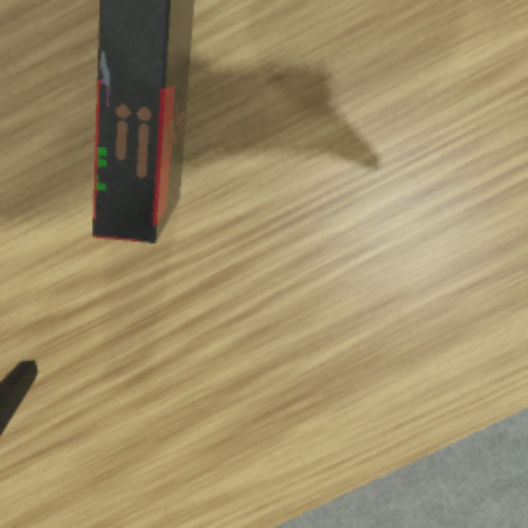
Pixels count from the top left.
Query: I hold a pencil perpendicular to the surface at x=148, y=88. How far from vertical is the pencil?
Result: 0 deg
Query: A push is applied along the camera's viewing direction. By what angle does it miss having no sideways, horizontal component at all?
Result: 19 deg
